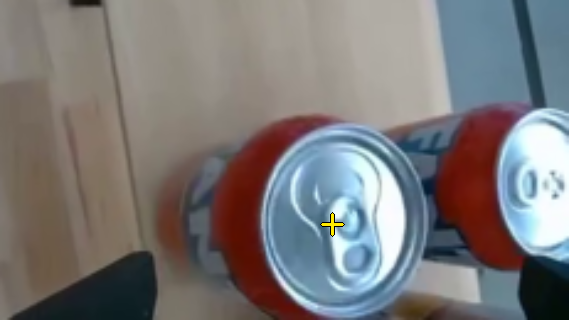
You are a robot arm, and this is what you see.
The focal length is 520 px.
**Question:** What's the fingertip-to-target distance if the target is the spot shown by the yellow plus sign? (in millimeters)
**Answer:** Around 35 mm

